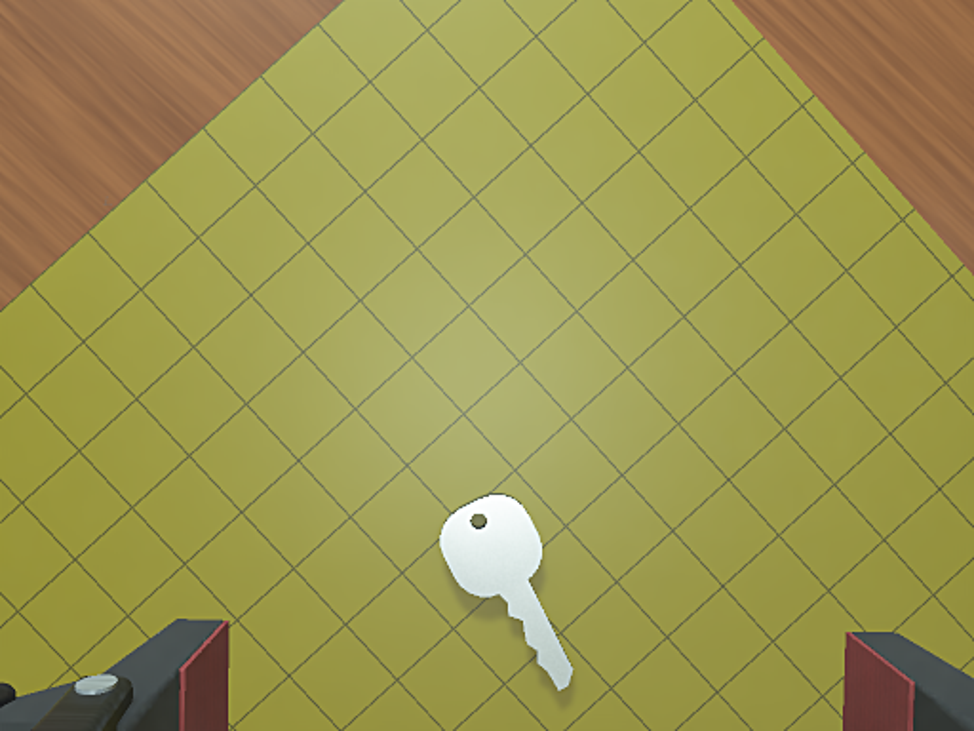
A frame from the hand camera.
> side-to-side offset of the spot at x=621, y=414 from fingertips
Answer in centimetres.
right 2.5 cm
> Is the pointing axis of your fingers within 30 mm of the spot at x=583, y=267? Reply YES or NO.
NO
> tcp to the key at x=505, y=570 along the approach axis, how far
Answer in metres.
around 0.066 m
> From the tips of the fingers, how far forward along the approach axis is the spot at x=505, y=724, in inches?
around 2.7 in
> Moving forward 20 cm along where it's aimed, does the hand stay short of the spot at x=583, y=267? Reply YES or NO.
NO
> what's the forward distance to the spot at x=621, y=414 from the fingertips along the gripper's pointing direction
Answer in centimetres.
around 7.0 cm
